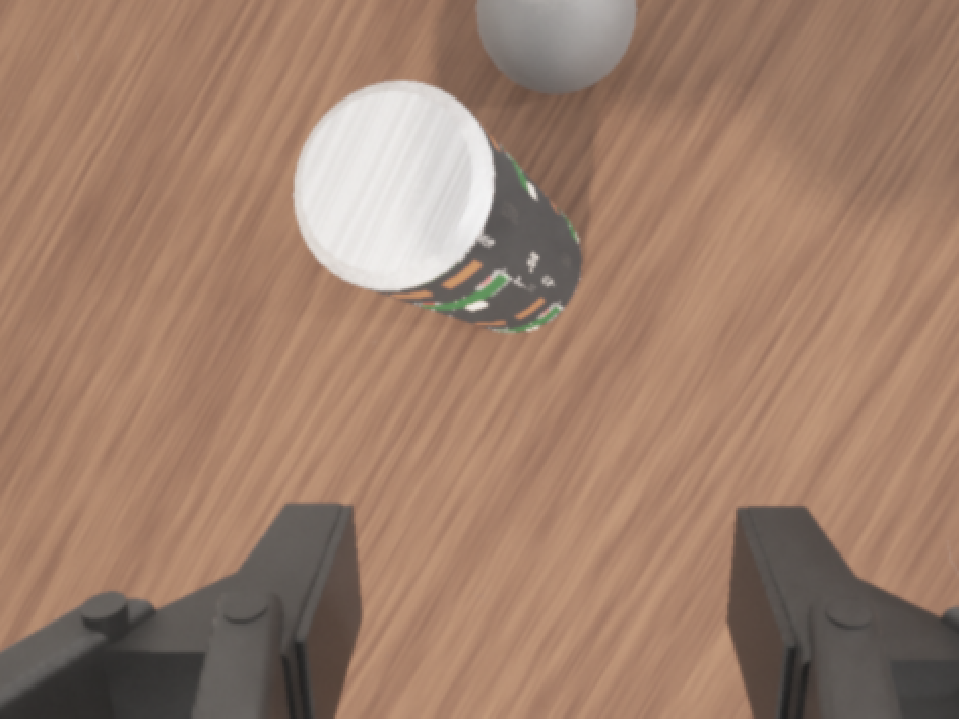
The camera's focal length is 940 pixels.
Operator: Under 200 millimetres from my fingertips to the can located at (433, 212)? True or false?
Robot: True.
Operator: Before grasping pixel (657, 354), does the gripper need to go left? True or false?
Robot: False.
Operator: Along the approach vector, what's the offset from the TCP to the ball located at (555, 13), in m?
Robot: Approx. 0.219 metres.
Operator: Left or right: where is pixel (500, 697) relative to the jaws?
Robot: Left.
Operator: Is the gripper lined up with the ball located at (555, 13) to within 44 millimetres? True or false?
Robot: False.
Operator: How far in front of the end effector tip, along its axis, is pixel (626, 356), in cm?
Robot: Approx. 21.4 centimetres.
